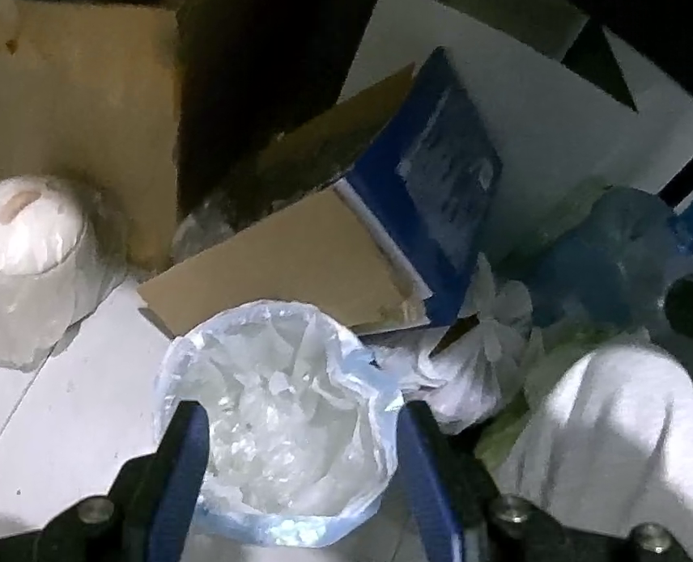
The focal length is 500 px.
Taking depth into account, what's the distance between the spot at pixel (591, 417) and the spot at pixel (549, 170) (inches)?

16.0

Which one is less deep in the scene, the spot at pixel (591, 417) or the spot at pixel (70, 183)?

spot at pixel (591, 417)

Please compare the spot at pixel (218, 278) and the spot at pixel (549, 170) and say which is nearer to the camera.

spot at pixel (218, 278)

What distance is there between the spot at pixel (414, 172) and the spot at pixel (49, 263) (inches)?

17.3

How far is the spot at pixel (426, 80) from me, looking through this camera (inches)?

19.0

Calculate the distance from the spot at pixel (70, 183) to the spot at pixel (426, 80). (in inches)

18.9

